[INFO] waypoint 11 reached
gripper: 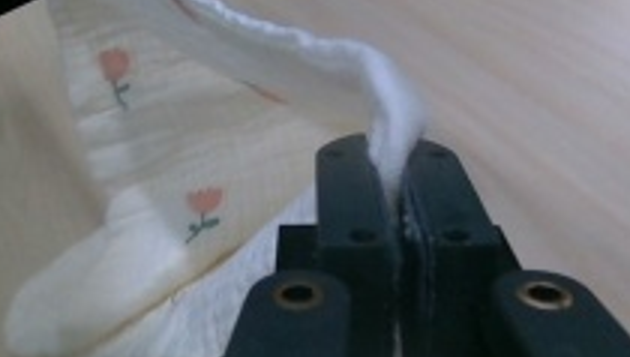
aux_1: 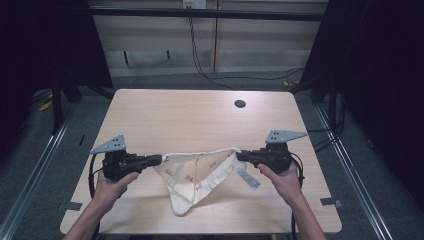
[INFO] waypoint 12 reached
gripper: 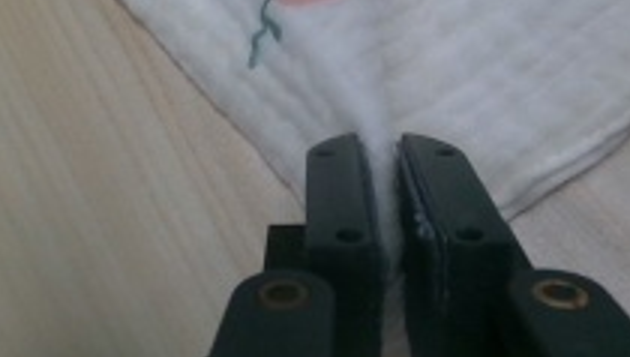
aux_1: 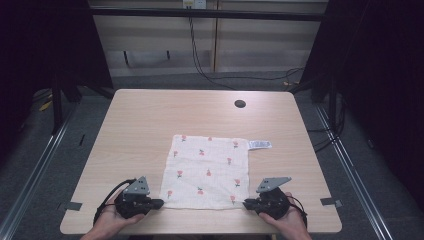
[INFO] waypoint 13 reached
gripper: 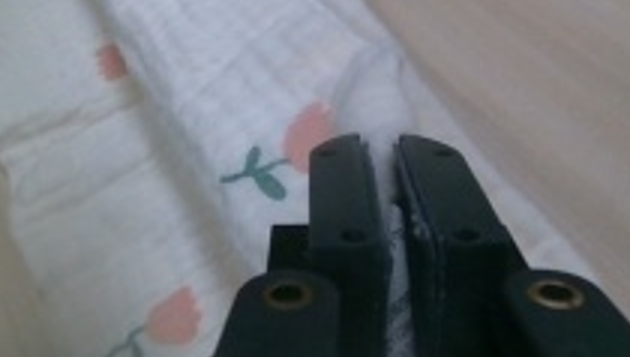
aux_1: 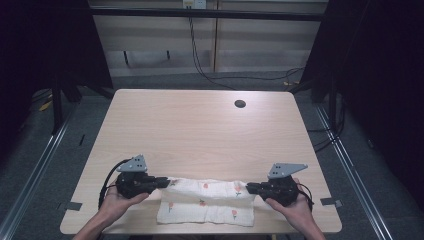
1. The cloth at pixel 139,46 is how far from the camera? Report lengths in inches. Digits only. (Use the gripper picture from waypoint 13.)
7.6
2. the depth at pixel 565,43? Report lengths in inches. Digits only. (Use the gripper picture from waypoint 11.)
13.9
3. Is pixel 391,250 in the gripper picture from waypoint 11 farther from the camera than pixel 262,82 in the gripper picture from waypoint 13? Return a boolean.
false
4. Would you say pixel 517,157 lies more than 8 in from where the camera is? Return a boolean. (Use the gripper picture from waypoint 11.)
true
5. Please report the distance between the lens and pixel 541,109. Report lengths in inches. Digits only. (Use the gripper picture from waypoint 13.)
7.5
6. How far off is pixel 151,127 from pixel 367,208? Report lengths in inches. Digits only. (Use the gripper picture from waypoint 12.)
2.5
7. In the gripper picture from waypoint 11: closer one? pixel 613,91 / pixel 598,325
pixel 598,325
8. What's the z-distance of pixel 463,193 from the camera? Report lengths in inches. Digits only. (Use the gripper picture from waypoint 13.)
3.5
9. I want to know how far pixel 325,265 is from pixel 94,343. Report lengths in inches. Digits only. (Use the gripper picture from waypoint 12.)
2.4
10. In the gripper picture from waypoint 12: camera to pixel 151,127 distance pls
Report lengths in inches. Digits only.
5.1
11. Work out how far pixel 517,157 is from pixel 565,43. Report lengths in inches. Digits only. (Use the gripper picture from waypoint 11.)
3.6
